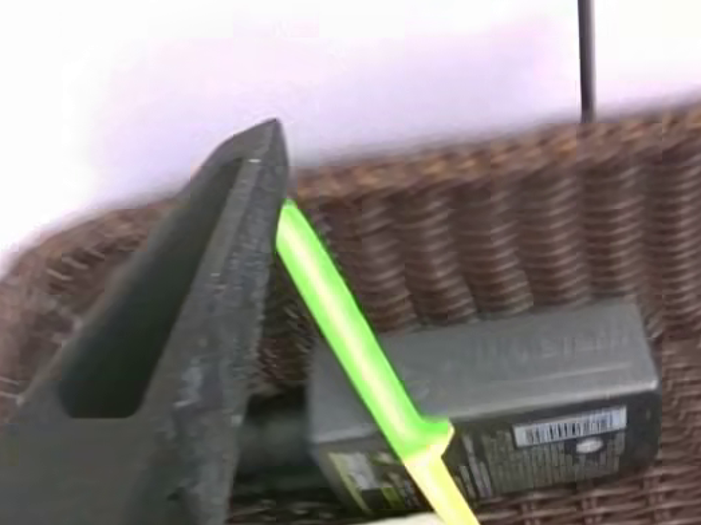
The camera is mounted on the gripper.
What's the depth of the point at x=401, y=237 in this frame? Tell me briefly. Around 28.9 cm.
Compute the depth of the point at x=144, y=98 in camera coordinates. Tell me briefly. 26.4 cm or so.
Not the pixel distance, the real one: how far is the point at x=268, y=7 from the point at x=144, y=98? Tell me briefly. Close to 5.2 cm.
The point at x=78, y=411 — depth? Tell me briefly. Approximately 8.3 cm.
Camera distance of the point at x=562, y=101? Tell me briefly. About 26.6 cm.
